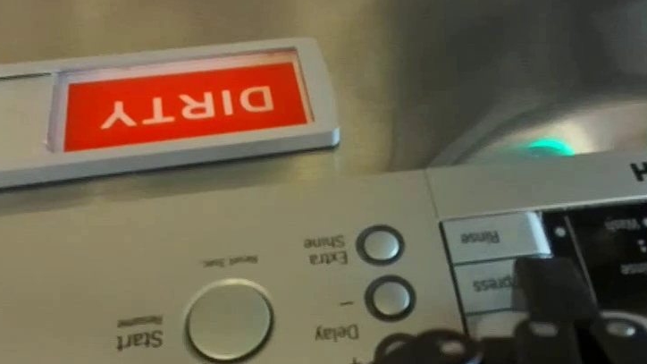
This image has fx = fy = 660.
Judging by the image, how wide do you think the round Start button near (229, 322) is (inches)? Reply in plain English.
The round Start button near (229, 322) has a width of 0.8 inches.
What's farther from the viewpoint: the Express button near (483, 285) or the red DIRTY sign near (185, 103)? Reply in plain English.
For the Express button near (483, 285) versus the red DIRTY sign near (185, 103), the deeper object is the red DIRTY sign.
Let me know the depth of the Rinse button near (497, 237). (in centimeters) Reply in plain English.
Measured from the camera, the Rinse button near (497, 237) is 18.4 centimeters away.
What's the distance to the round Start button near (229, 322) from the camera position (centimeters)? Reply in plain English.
The camera sees the round Start button near (229, 322) at a depth of 16.2 centimeters.
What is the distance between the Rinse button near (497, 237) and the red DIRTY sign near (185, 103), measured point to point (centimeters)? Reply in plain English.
A string stretched from the Rinse button near (497, 237) to the red DIRTY sign near (185, 103) would measure 10.9 centimeters.
